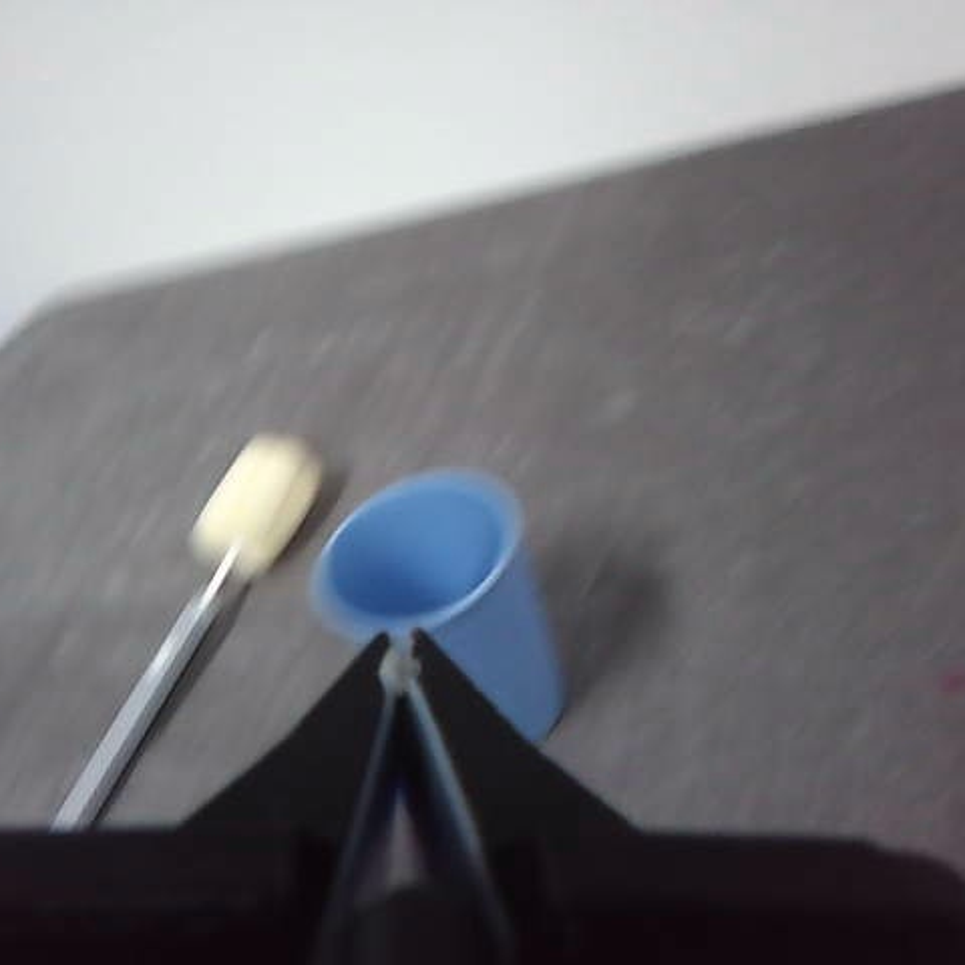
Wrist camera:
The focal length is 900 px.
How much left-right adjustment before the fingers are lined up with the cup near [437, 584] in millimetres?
17 right
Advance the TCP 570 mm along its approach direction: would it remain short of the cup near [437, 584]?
No
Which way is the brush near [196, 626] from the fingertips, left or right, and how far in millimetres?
118 left
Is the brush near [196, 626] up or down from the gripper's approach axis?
down
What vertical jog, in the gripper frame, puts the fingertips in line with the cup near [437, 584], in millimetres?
120 down
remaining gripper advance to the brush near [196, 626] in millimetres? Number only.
341
